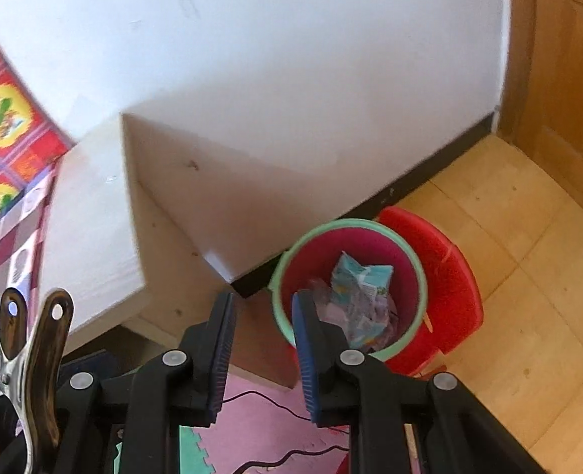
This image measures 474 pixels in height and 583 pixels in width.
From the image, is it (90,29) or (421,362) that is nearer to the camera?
(90,29)

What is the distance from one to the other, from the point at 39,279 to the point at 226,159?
1.528ft

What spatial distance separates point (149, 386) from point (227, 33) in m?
0.560

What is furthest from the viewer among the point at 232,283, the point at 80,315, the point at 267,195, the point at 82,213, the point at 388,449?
the point at 232,283

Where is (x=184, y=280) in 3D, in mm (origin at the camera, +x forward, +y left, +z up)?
(515, 186, -79)

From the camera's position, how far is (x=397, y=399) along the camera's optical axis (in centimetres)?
6.6

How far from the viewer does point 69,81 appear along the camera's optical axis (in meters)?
0.366

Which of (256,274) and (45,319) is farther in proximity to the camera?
(256,274)

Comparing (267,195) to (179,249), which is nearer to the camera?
(179,249)

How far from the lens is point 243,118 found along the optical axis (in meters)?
0.598

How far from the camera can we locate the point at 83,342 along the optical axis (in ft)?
0.755

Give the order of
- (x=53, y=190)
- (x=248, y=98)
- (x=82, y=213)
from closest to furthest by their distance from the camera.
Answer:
(x=82, y=213) → (x=53, y=190) → (x=248, y=98)

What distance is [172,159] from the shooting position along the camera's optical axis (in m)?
0.581

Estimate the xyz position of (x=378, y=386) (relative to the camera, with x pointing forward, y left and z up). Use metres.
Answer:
(0.071, -0.023, -0.039)

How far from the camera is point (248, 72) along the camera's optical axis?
1.731 ft

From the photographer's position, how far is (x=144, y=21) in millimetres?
367

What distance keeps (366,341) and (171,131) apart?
1.748 feet

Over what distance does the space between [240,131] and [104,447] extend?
62.7 centimetres

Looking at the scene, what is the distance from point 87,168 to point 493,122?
1.497 meters

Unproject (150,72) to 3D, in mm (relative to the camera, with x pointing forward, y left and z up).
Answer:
(436, 239, 283)

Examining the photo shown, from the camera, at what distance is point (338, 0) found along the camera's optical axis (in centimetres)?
49.1

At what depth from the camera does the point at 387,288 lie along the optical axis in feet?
1.652

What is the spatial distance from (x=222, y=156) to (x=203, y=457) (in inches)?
34.81
